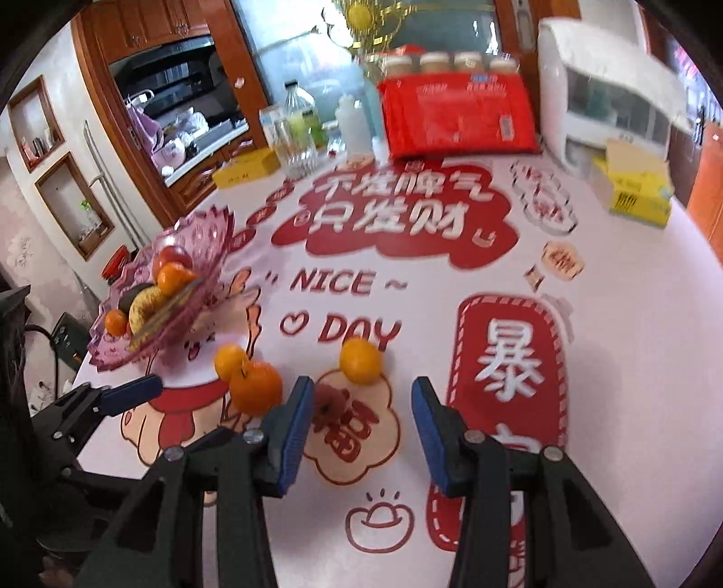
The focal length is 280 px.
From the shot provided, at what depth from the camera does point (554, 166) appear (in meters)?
0.360

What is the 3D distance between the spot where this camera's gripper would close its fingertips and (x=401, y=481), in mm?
85

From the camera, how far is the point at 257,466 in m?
0.066

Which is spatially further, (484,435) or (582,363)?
(582,363)

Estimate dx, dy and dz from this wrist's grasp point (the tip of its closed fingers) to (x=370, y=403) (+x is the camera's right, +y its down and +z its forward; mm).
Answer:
(4, 32, 68)

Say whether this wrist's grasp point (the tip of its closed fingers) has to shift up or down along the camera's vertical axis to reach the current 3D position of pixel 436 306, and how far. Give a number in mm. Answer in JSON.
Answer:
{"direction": "up", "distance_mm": 40}

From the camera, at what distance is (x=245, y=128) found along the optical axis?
143.9cm

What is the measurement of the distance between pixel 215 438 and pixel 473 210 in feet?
1.148

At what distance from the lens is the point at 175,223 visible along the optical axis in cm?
108.4

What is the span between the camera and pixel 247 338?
0.264 metres

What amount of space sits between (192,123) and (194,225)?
1.525 metres

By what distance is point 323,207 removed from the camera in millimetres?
392

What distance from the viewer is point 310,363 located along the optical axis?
23.0cm

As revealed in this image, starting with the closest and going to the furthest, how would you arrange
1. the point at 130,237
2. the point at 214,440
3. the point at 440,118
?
the point at 214,440
the point at 440,118
the point at 130,237

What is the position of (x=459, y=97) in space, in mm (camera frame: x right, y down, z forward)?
(162, -356, 338)

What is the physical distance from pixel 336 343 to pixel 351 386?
1.72 inches

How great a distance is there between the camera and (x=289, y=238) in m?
0.358

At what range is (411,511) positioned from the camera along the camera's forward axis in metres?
0.142

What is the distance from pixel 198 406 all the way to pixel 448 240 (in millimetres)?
312

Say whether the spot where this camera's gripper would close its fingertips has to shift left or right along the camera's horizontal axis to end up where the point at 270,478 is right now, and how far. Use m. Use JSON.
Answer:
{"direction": "left", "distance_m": 0.026}

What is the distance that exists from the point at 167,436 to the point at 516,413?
31.6 cm

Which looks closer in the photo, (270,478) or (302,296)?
(270,478)

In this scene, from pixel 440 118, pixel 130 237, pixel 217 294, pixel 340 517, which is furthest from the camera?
pixel 130 237

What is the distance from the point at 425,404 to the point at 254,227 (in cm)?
40.4

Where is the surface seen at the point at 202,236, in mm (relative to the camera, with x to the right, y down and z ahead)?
(-243, -113, 356)

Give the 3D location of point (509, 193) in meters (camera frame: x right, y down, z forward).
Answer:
(0.206, -0.167, 0.326)

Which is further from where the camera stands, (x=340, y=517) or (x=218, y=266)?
(x=218, y=266)
